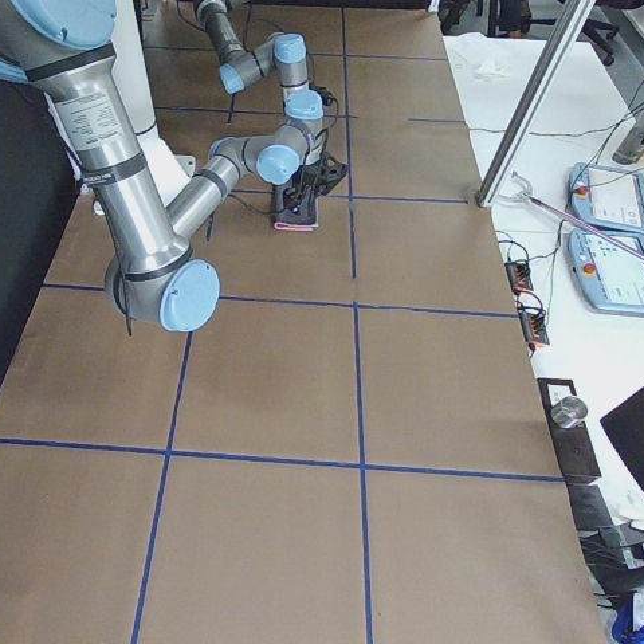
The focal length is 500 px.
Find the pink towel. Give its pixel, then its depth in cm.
(281, 226), 139.0 cm
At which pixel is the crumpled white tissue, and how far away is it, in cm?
(487, 71), 203.7 cm
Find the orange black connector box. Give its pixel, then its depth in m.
(518, 273), 1.378 m
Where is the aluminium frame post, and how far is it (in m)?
(566, 20), 1.020 m
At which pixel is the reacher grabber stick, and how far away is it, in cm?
(526, 195), 159.4 cm
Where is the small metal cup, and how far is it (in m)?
(568, 412), 1.081 m
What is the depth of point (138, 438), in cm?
103.6
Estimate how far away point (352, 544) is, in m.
0.92
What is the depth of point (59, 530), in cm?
93.5
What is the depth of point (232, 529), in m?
0.94
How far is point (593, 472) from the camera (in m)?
1.04
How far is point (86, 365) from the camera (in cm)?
114.0
